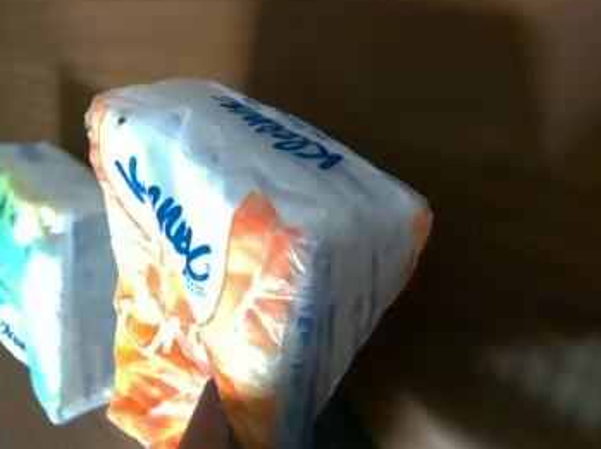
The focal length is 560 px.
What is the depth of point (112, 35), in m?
0.152
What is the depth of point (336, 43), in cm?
9.5
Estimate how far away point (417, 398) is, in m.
0.097
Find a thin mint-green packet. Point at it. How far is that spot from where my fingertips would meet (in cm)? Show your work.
Where the fingertips would meet: at (255, 417), depth ≈ 9.5 cm
Thin mint-green packet: at (45, 260), depth ≈ 14.4 cm
Ahead = object depth − fingertip depth = 14.4 − 9.5 = 4.9 cm
Right of the fingertips ≈ -5.4 cm
Down from the fingertips ≈ -2.2 cm
Total distance = √(ahead² + right² + down²) = √(4.9² + (-5.4)² + (-2.2)²) = 7.6 cm
